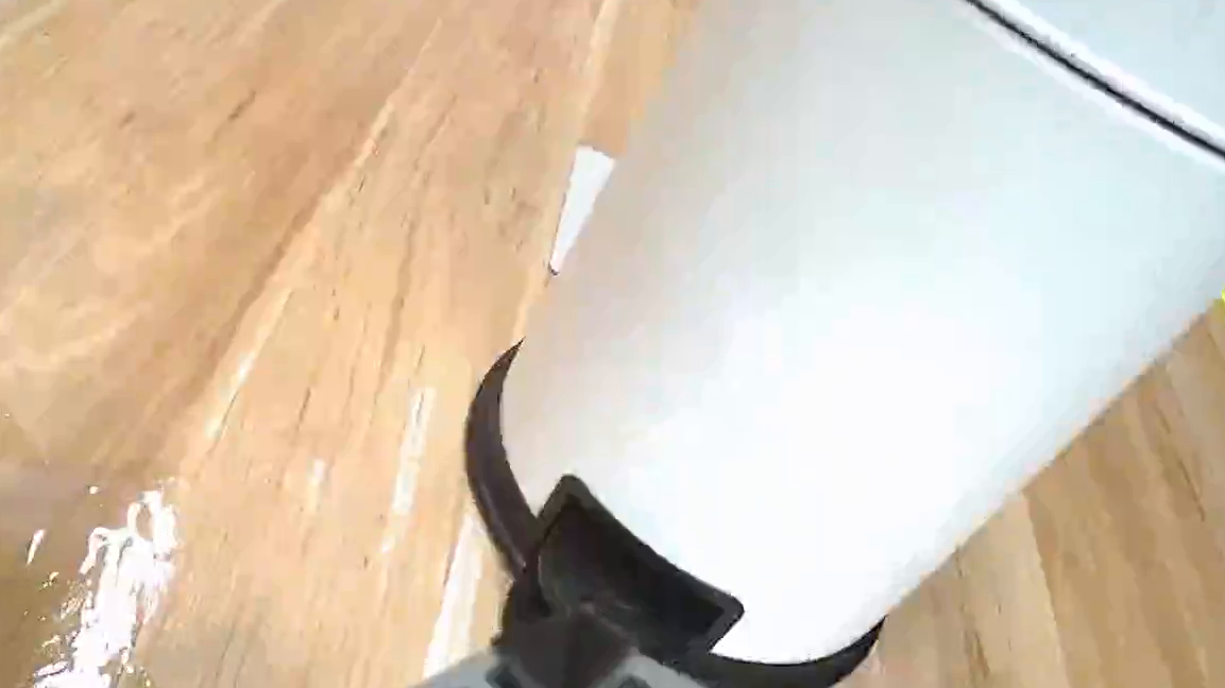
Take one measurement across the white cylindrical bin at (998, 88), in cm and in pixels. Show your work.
Physical span ≈ 14.6 cm
Edge pixels: (669, 73), (1126, 383)
Apparent span = √((1126 - 669)² + (383 - 73)²) = 552 px
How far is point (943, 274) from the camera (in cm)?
23.7
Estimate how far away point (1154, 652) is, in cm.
45.9
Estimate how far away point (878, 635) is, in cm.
40.2
